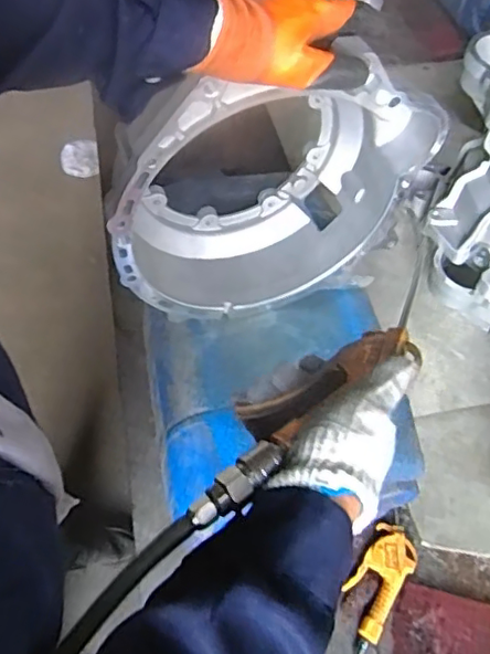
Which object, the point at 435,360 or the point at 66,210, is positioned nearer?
the point at 435,360

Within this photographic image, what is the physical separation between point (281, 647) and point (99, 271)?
1309 mm

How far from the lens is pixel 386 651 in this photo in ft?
2.629

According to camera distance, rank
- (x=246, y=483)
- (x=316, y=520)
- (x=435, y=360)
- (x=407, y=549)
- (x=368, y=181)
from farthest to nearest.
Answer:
(x=435, y=360)
(x=407, y=549)
(x=368, y=181)
(x=246, y=483)
(x=316, y=520)

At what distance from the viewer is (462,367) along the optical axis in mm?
999

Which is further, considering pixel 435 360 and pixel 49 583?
pixel 435 360

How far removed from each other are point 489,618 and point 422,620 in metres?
0.084

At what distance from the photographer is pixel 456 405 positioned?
38.23 inches

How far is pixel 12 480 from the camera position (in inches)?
10.71

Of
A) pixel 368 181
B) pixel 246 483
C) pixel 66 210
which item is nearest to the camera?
pixel 246 483

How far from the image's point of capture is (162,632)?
0.292 meters

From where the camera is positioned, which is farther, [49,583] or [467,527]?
[467,527]

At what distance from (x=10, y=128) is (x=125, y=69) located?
1.602m

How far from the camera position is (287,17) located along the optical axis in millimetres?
441

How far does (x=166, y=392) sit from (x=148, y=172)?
0.282 m

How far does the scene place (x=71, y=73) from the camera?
1.319ft

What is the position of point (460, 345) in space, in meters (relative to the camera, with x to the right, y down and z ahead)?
(0.344, 0.026, 1.024)

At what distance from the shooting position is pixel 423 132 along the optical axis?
2.024ft

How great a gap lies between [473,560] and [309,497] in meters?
0.625

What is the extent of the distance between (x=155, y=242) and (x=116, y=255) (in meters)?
0.129

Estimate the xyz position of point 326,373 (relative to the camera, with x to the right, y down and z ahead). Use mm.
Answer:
(57, 32, 449)

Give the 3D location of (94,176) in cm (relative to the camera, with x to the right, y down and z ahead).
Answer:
(-43.1, -43.1, 173.1)

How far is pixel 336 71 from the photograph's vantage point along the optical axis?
0.467m
